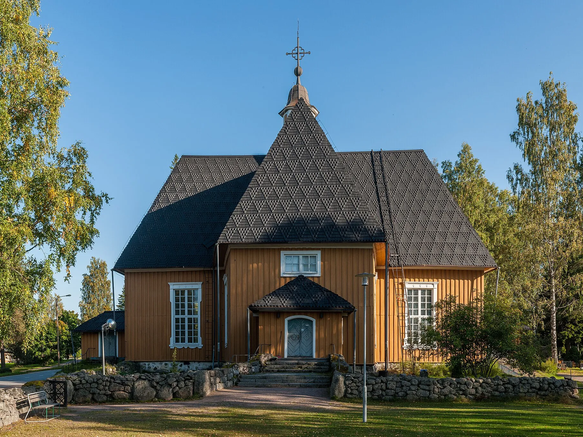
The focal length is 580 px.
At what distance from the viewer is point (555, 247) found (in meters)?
30.4

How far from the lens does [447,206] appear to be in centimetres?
2513

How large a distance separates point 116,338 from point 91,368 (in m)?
4.80

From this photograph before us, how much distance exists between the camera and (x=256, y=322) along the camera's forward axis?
2108 cm

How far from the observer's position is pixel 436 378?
14.9 m

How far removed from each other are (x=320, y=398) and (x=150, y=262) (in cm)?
1213

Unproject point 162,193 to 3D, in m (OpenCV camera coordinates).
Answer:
(-6.05, -1.19, 27.35)

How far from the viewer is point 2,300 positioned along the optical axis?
49.5 ft

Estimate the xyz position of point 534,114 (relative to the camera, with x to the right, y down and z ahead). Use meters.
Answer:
(13.91, -5.99, 33.04)

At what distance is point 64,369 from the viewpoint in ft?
90.9

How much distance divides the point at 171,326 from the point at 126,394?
30.5 ft

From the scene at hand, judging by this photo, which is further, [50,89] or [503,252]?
[503,252]

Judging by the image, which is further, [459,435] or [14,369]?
[14,369]

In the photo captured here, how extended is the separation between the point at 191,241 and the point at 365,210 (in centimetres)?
823

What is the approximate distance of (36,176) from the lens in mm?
16626

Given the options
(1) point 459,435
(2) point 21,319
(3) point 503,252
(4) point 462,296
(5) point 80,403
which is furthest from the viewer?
(3) point 503,252

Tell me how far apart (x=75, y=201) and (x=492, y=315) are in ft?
42.1

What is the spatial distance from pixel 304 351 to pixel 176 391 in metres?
6.05

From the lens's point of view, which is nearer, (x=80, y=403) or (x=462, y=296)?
(x=80, y=403)

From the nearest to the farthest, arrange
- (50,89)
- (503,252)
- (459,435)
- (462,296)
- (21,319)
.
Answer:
1. (459,435)
2. (50,89)
3. (462,296)
4. (21,319)
5. (503,252)

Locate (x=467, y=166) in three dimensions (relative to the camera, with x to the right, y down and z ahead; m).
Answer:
(11.52, -3.40, 37.86)

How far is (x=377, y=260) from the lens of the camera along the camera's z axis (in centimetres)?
2400

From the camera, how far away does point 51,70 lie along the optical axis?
18065 millimetres
